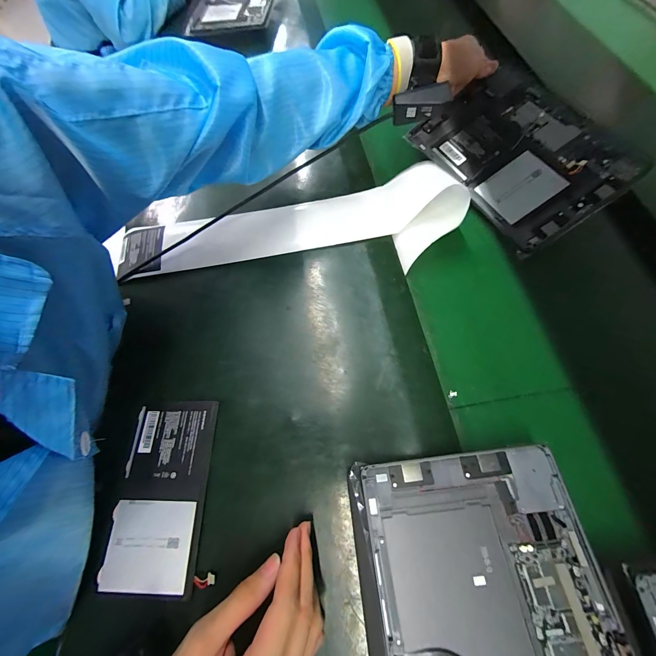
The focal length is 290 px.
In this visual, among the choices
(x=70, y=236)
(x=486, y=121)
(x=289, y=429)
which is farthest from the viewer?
(x=486, y=121)

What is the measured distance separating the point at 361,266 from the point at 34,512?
36.8 centimetres

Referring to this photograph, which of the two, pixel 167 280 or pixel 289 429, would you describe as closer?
pixel 289 429

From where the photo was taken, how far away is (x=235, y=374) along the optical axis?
13.40 inches

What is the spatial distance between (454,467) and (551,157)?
1.334ft

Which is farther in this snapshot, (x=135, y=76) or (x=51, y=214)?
(x=135, y=76)

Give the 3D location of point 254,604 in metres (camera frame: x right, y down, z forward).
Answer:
(-0.053, 0.197, 0.204)

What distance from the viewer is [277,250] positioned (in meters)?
0.391

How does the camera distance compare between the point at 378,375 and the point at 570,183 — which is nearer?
the point at 378,375

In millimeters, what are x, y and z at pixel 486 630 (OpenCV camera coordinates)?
(116, 221, 209)

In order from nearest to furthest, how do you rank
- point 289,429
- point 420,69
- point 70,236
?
point 70,236 < point 289,429 < point 420,69

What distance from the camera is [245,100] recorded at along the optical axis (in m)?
0.267

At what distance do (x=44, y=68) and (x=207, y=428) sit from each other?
0.312m

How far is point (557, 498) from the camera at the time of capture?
0.236m

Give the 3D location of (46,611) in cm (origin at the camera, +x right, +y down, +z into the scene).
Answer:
(-22.3, 22.4, 22.6)

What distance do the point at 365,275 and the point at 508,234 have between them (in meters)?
0.192

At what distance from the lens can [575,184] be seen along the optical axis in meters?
0.357

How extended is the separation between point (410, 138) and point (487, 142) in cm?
10.9

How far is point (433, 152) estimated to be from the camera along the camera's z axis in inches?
16.61

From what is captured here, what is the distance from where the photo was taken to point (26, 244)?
0.195m

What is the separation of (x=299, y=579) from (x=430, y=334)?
25.9 cm

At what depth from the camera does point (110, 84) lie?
211mm

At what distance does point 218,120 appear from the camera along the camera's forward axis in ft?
0.847
